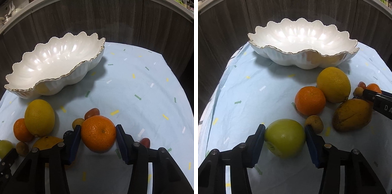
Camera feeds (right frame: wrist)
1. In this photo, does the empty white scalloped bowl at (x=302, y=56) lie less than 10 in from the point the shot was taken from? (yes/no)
Yes.
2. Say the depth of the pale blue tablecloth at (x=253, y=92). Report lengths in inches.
It's roughly 6.7 in from the lens.
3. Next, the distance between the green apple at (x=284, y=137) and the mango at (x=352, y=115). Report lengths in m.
Looks like 0.097 m.
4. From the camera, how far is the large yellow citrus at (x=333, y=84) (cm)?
13.3 cm.
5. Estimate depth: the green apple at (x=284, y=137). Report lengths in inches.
Roughly 3.6 in from the viewpoint.
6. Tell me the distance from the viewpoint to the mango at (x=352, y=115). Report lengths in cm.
The camera is 12.1 cm from the mango at (x=352, y=115).
